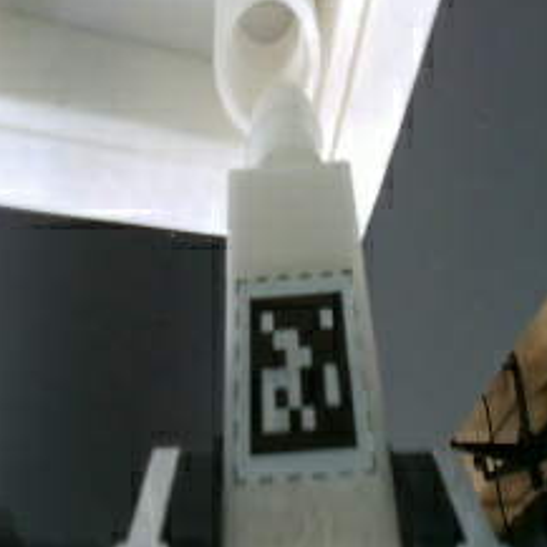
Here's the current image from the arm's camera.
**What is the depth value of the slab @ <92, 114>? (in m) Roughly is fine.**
0.13

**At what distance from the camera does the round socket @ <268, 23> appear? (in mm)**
144

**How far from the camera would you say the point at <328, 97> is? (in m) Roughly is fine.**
0.13

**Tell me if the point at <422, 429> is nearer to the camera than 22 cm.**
No

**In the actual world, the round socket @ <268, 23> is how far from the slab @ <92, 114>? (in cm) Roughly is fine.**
6

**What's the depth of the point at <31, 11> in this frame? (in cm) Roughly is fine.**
14

